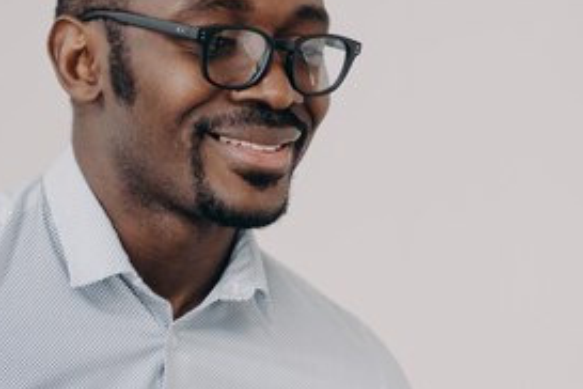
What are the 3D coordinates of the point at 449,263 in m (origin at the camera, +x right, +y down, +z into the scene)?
(0.30, 0.13, 3.00)

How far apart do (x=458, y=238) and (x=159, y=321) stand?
4.90 feet

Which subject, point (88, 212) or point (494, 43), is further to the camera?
point (494, 43)

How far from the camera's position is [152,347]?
5.14ft

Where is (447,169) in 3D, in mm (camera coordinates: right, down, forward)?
(300, -47, 3008)

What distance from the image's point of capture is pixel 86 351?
5.03ft

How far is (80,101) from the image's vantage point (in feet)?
5.65

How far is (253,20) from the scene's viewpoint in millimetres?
1608

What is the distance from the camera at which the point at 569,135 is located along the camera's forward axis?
9.83 ft

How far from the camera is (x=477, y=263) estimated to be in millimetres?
2995

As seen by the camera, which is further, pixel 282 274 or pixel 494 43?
pixel 494 43

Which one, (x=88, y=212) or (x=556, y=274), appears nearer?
(x=88, y=212)

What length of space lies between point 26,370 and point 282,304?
1.09ft

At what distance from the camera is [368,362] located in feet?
5.59

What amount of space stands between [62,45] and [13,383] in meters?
0.41

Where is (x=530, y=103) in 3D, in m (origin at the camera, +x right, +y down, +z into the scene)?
(0.46, -0.18, 3.01)

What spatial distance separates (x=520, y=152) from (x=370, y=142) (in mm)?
289

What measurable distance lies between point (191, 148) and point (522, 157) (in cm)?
148

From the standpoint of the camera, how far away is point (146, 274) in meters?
1.62

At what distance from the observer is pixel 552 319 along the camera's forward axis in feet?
9.76

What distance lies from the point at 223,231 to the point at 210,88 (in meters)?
0.15
